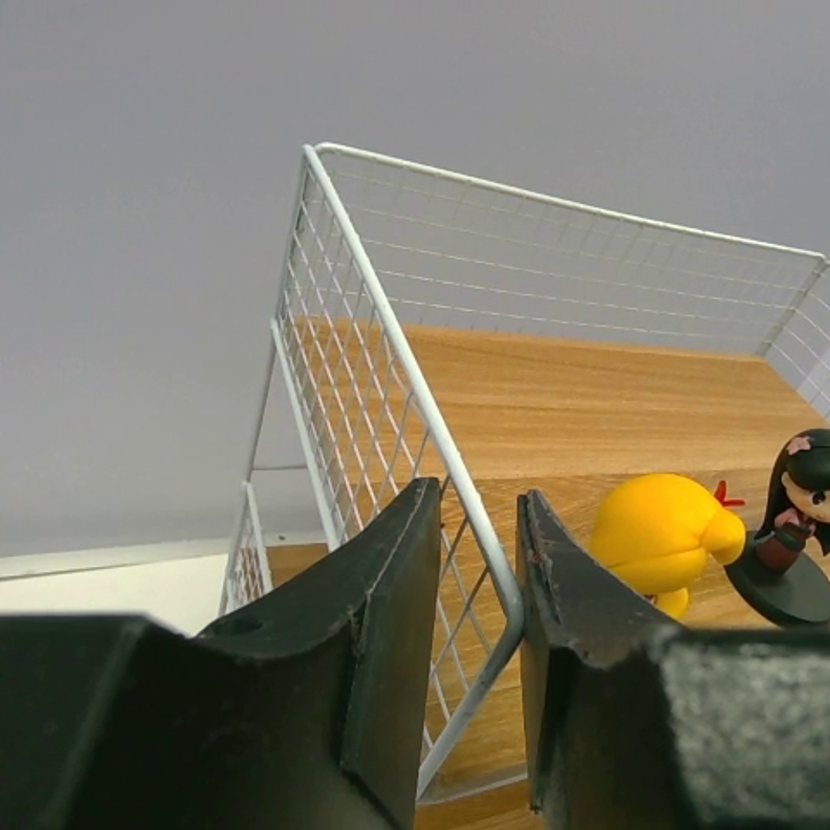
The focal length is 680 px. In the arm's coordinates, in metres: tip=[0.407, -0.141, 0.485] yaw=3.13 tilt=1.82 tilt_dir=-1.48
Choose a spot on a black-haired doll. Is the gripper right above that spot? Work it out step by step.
Black-haired doll: pixel (822, 476)
Spot straight below the gripper: (408, 645)
Error right in the picture ≈ 0.127 m
Error up in the picture ≈ 0.072 m
Picture right, in the arm's axes = (cos(yaw), sin(yaw)) = (cos(3.13), sin(3.13)) = (-1.000, 0.012)
Picture up, in the arm's axes = (-sin(yaw), cos(yaw)) = (-0.012, -1.000)
Move = error right * picture right + error up * picture up = 0.127 * (-1.000, 0.012) + 0.072 * (-0.012, -1.000) = (-0.128, -0.070) m
Target = tip + move = (0.407, -0.141) + (-0.128, -0.070) = (0.279, -0.211) m
Length of the move = sqrt((-0.128)^2 + (-0.070)^2) = 0.146 m
Lined up (within 0.02 m)? 0.146 >= 0.02, so no
